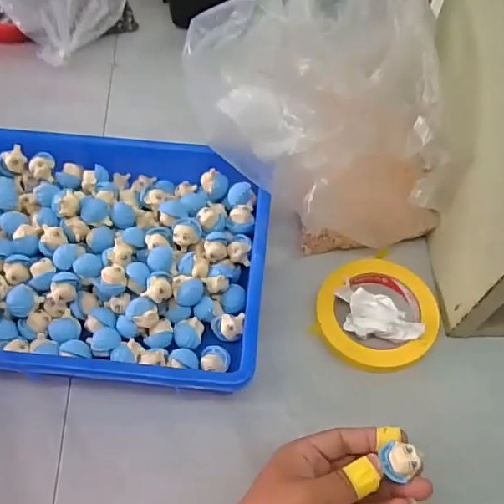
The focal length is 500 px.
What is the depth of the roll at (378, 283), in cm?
46.6
